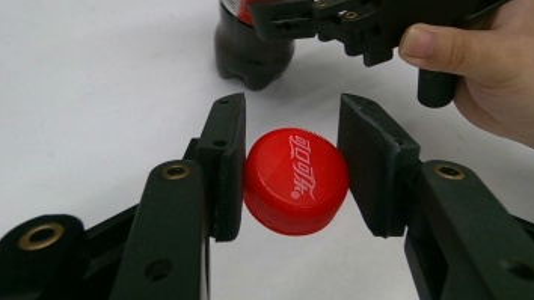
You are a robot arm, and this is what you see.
From this photo, how wide is the red cap? Round it.
1 inch
